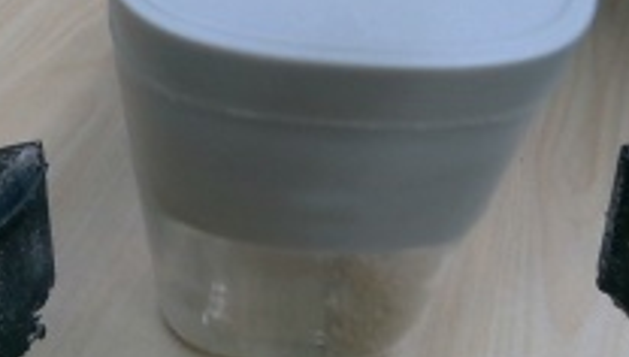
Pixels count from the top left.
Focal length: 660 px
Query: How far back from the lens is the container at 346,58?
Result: Around 8.2 cm.
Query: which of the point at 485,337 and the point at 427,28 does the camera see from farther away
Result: The point at 485,337.
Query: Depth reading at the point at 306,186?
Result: Around 10.1 cm.
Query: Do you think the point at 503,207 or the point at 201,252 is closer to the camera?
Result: The point at 201,252.
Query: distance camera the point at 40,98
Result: Around 21.5 cm.
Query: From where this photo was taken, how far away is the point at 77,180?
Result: Around 19.9 cm.
